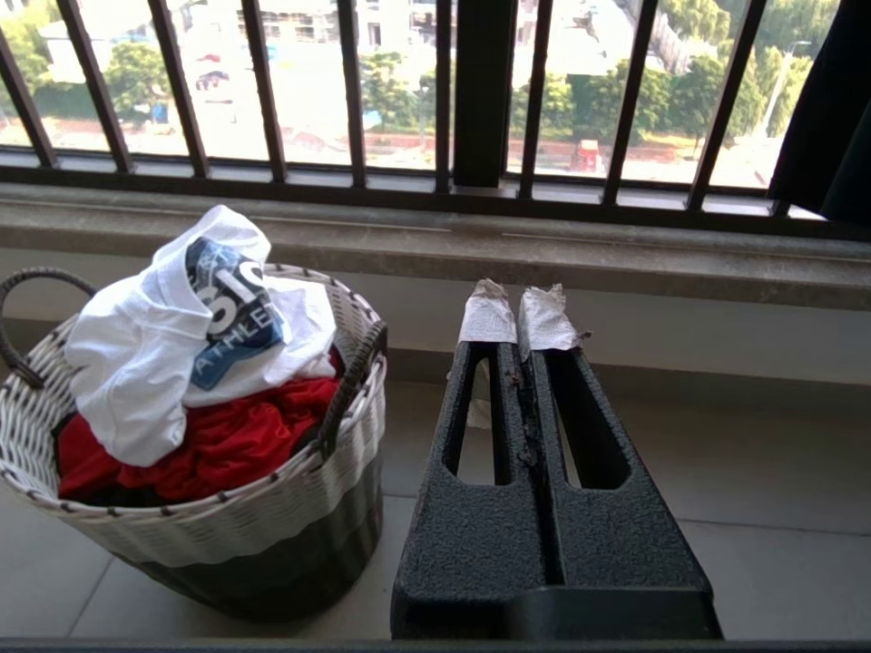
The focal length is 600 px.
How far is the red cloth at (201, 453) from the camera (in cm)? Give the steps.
Physical span ~ 7.5 cm
Edge pixels: (194, 408), (208, 495)
Span in pixels = sqrt((208 - 194)**2 + (495 - 408)**2) = 88 px
Depth = focal length * physical span / span in pixels = 600 * 7.5 / 88 = 51.1 cm
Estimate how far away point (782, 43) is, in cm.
76.1
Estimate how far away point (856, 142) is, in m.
0.371
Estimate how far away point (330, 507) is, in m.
0.590
